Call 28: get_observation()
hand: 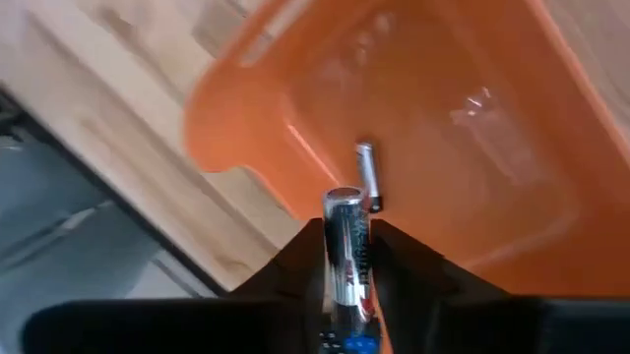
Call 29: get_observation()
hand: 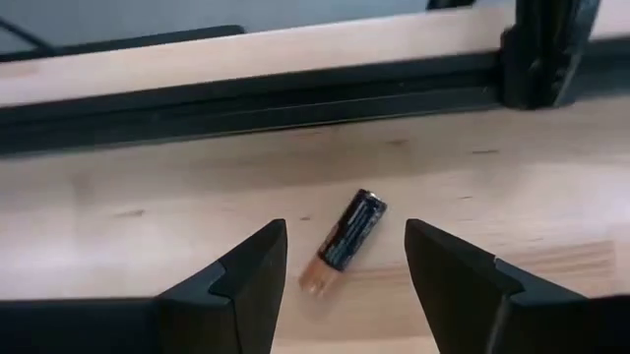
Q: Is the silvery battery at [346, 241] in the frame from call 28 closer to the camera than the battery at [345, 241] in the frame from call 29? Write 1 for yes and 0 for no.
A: 1
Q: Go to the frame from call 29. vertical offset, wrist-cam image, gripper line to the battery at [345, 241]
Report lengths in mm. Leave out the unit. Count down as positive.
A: +16
